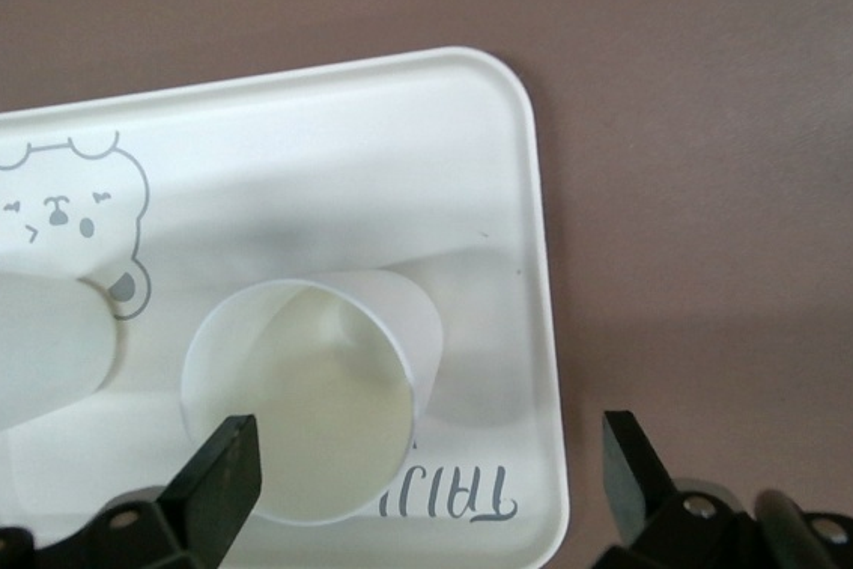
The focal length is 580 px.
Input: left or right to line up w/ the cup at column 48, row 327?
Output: left
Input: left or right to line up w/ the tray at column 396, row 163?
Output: left
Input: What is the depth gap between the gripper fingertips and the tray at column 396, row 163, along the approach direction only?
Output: ~0.096 m
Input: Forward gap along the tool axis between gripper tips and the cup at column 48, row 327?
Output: ~0.088 m
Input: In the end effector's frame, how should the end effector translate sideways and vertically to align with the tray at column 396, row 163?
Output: 0.019 m left; 0.069 m up
